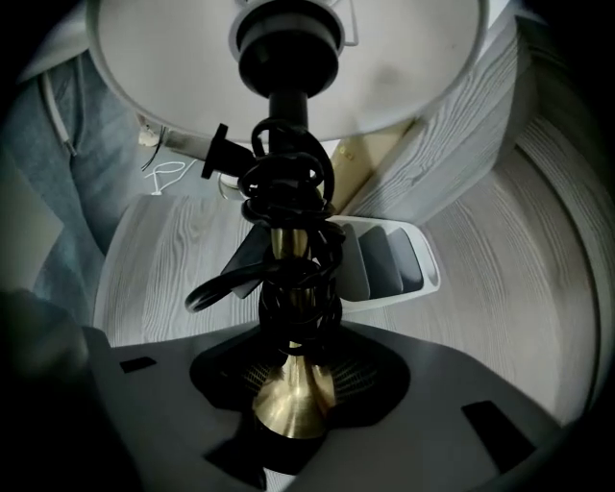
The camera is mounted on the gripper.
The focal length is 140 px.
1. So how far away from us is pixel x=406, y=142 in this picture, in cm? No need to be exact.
9 cm
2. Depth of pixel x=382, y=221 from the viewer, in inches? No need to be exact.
7 in
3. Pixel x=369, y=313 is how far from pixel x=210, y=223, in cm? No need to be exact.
28 cm
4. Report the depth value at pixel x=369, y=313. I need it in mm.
206 mm
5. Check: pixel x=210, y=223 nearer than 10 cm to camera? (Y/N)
N
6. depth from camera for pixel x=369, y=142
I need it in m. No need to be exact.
0.11 m
